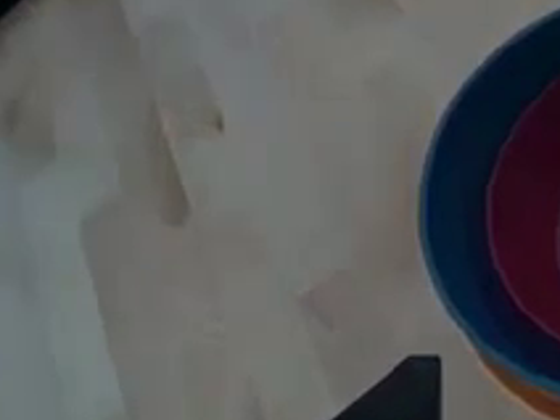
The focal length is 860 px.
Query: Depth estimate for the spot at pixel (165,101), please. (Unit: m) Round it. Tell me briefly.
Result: The spot at pixel (165,101) sits 0.60 meters from the camera.
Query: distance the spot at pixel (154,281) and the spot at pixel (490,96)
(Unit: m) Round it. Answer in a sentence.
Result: The 3D distance between the spot at pixel (154,281) and the spot at pixel (490,96) comes to 0.28 meters.
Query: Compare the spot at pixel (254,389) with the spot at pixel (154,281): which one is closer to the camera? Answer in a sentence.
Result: When the spot at pixel (254,389) and the spot at pixel (154,281) are compared by distance to the camera, the closer is the spot at pixel (254,389).
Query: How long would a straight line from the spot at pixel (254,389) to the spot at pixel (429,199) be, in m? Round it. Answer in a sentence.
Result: A straight line from the spot at pixel (254,389) to the spot at pixel (429,199) would be 0.20 meters long.
